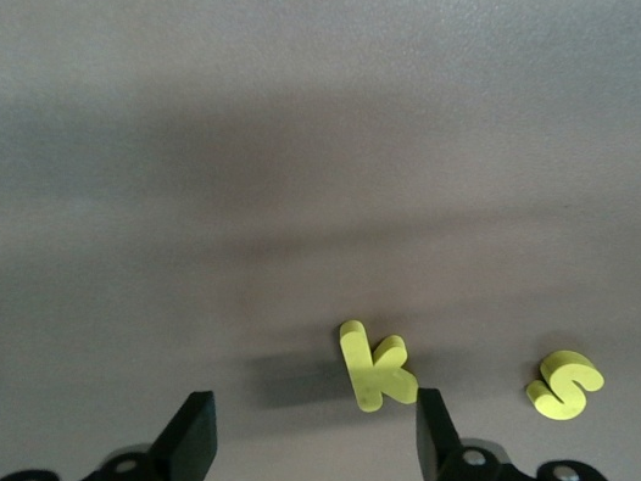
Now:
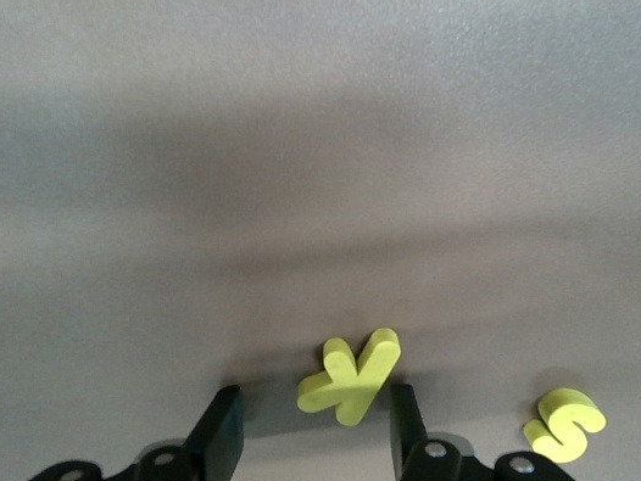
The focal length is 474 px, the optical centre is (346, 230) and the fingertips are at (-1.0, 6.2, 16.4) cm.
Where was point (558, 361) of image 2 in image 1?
[559, 324]
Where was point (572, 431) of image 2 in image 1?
[571, 390]
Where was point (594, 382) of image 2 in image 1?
[592, 345]
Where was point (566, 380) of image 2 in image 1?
[566, 342]
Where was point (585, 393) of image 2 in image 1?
[584, 355]
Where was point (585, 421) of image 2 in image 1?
[584, 381]
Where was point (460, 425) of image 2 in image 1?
[466, 385]
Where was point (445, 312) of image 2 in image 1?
[448, 287]
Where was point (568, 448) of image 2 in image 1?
[568, 406]
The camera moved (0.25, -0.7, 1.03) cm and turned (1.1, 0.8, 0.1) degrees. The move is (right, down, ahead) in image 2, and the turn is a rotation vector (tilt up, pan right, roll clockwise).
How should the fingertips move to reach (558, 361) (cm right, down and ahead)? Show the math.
Match in image 1: (559, 324)
Lens distortion: small
Without the rotation = (559, 324) rotated by (-1.1, -0.8, -0.1) degrees = (552, 333)
Disparity in y = 333 - 361 = -28 px
Pixels from centre = 333 - 230 = 103 px
Depth = (focal length × move down - pixels from centre × move ahead) / disparity = (474 × (-0.7) - 103 × 1.03) / (-28) = (-331.8 - 106.09) / (-28) = -437.89 / (-28) = 15.6 cm
Right of the camera = (x - centre x) × depth / focal length = (558 - 346) × 15.6 / 474 = 7.0 cm
Down from the camera = (y - centre y) × depth / focal length = (361 - 230) × 15.6 / 474 = 4.3 cm
From the fingertips = (right, down, depth) - fingertips = (7.0, 4.3, 15.6) - (-1.0, 6.2, 16.4) = (8.0, -1.9, -0.8) cm
Would closing now pinch that exact spot? no
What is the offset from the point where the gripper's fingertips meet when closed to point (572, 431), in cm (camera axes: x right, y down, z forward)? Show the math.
Match in image 1: (571, 390)
Lens distortion: small
Without the rotation = (571, 390) rotated by (-1.1, -0.8, -0.1) degrees = (565, 399)
Disparity in y = 399 - 431 = -32 px
Pixels from centre = 399 - 230 = 169 px
Depth = (focal length × move down - pixels from centre × move ahead) / disparity = (474 × (-0.7) - 169 × 1.03) / (-32) = (-331.8 - 174.07) / (-32) = -505.87 / (-32) = 15.8 cm
Right of the camera = (x - centre x) × depth / focal length = (572 - 346) × 15.8 / 474 = 7.5 cm
Down from the camera = (y - centre y) × depth / focal length = (431 - 230) × 15.8 / 474 = 6.7 cm
From the fingertips = (right, down, depth) - fingertips = (7.5, 6.7, 15.8) - (-1.0, 6.2, 16.4) = (8.5, 0.5, -0.6) cm
Would closing now pinch that exact spot? no
